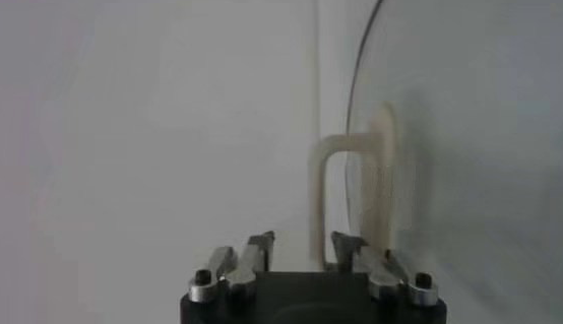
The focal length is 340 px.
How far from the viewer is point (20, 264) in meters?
0.494

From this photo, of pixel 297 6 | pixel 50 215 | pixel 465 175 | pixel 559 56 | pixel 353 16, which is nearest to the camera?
pixel 559 56

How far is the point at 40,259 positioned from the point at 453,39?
0.588 metres

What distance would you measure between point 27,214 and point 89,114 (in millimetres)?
173

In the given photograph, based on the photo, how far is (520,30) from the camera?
11.6 centimetres

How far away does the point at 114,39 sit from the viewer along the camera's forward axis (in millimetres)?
426

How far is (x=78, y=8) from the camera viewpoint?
1.349ft

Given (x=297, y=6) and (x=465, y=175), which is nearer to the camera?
(x=465, y=175)

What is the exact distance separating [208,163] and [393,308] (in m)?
0.381

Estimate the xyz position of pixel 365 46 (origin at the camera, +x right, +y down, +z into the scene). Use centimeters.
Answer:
(6.7, -9.2, 26.3)

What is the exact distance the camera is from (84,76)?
434mm

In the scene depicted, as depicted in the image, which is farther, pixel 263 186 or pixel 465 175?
pixel 263 186

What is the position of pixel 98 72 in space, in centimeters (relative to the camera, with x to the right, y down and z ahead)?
(-23.7, -11.5, 43.4)

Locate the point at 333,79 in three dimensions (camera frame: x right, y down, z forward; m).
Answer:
(0.059, -0.092, 0.372)

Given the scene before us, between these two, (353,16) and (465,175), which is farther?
(353,16)

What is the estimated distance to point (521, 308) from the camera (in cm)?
12.7

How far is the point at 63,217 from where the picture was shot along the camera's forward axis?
48.3 centimetres

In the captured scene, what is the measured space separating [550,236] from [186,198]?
1.471 feet

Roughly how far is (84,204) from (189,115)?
0.652ft

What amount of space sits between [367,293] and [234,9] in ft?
1.288

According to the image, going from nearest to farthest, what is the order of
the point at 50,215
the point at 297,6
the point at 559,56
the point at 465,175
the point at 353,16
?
the point at 559,56
the point at 465,175
the point at 353,16
the point at 297,6
the point at 50,215

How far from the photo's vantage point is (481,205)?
0.474 ft

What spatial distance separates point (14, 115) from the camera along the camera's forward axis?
0.437 meters
